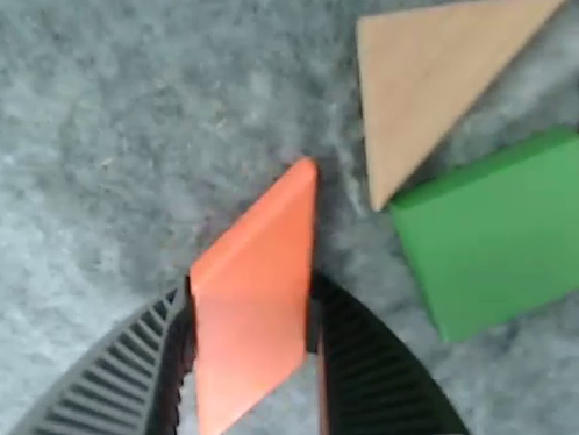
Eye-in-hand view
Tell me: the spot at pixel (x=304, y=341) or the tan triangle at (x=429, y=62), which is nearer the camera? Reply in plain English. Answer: Of the two, the spot at pixel (x=304, y=341) and the tan triangle at (x=429, y=62), the one nearest the camera is the tan triangle at (x=429, y=62).
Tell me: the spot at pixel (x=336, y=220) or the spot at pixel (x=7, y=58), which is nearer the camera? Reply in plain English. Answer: Of the two, the spot at pixel (x=336, y=220) and the spot at pixel (x=7, y=58), the one nearest the camera is the spot at pixel (x=7, y=58).
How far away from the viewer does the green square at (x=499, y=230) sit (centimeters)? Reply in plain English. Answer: Relative to the camera, the green square at (x=499, y=230) sits at a depth of 10.7 centimeters.
